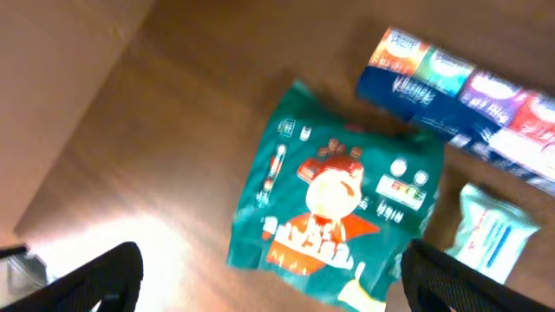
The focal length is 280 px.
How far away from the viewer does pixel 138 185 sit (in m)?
0.427

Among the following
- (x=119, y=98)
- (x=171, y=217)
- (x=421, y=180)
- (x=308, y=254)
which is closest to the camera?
(x=421, y=180)

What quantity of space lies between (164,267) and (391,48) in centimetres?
41.6

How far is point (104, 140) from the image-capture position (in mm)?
450

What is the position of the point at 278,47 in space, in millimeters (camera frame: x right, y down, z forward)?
(1, -160, 409)

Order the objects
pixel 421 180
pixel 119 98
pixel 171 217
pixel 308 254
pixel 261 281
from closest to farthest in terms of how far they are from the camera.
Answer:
pixel 421 180
pixel 308 254
pixel 261 281
pixel 171 217
pixel 119 98

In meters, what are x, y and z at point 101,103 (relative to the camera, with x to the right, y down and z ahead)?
(-0.292, -0.088, 0.461)

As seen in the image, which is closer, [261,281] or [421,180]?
[421,180]

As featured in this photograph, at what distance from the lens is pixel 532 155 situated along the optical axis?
0.917 feet

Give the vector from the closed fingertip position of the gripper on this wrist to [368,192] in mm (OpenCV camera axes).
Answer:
(94, 4, 195)

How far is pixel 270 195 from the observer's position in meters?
0.311

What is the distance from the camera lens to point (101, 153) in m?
0.448

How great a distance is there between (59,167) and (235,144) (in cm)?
30.9

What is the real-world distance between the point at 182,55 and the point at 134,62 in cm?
8.6

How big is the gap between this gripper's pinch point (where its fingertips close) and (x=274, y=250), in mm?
248

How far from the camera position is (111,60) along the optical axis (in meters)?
0.462

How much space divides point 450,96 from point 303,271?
0.822 feet

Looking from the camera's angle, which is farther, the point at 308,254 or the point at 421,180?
the point at 308,254

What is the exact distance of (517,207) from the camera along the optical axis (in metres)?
0.321

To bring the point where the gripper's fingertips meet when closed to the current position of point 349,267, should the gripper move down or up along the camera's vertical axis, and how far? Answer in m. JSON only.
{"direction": "down", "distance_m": 0.084}

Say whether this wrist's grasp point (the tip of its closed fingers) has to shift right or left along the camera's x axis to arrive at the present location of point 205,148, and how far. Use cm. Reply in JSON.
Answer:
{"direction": "left", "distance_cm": 10.4}

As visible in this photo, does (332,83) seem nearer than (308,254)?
No

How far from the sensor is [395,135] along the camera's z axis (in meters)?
0.358

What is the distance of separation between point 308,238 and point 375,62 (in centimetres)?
21.4

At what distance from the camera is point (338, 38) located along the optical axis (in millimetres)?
392

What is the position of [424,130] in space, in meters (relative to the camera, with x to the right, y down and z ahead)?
(0.175, -0.031, 0.333)

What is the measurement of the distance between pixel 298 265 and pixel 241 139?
0.185 m
